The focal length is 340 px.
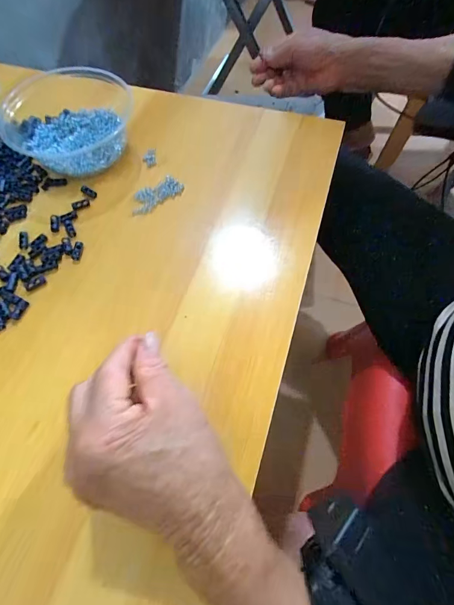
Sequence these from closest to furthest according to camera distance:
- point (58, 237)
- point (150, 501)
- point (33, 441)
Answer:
point (150, 501), point (33, 441), point (58, 237)

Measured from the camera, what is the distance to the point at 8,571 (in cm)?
23.4

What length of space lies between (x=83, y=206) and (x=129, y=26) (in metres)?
1.127

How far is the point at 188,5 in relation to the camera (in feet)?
3.038

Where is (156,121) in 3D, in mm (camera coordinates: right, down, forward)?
(-88, -228, 395)

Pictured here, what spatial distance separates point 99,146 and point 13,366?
24.0 cm

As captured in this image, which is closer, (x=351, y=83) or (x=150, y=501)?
(x=150, y=501)

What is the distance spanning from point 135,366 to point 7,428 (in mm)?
127

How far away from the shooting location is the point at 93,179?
363mm

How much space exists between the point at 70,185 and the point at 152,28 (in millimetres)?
1071

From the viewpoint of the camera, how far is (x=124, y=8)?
972mm

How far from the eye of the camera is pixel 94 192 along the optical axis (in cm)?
36.1

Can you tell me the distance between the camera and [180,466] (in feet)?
0.609

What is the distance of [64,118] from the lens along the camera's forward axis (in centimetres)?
38.2

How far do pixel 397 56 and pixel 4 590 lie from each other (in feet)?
1.814

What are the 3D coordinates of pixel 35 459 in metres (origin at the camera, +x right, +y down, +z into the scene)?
(-0.138, 0.109, 0.261)

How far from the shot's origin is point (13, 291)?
12.38 inches

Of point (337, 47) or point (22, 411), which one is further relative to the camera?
point (337, 47)

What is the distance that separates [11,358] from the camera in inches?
11.62

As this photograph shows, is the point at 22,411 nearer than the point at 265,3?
Yes

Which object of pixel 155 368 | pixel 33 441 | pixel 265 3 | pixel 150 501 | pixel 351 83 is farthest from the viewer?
pixel 265 3

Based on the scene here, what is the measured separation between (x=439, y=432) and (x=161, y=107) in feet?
1.543

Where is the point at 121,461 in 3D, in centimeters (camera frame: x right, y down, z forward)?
(-5.2, 7.5, 17.9)
